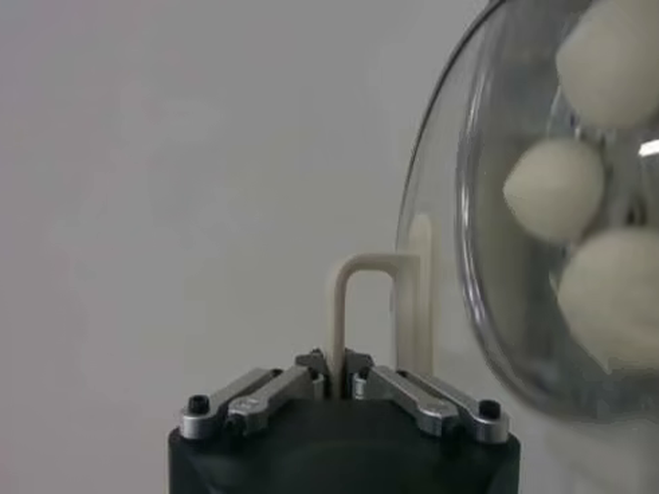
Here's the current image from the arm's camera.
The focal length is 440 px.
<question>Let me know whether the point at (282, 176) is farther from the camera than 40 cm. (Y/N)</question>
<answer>Y</answer>
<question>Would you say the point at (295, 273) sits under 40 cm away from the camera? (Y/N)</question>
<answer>N</answer>
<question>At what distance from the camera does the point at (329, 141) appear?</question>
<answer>56.9 cm</answer>
